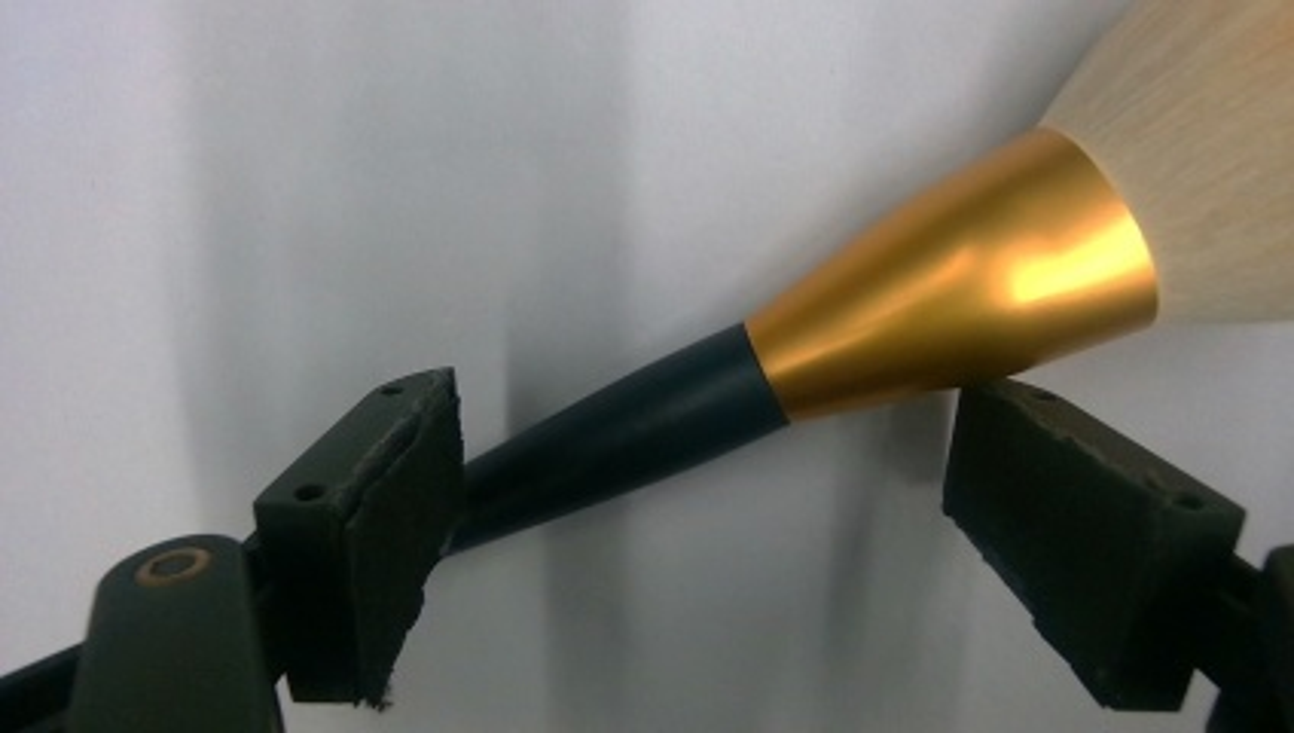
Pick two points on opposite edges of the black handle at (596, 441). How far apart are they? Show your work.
True span: about 1.4 cm
Edges: (578, 401), (619, 493)
Span in pixels = sqrt((619 - 578)^2 + (493 - 401)^2) = 101 px
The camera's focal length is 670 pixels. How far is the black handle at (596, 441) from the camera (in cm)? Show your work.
Depth = focal length * true span / span in pixels = 670 * 1.4 / 101 = 9.3 cm
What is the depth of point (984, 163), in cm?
8.5
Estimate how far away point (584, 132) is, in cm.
10.7
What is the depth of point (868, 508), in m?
0.115
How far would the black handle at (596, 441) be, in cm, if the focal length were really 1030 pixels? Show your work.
Depth = focal length * true span / span in pixels = 1030 * 1.4 / 101 = 14.3 cm
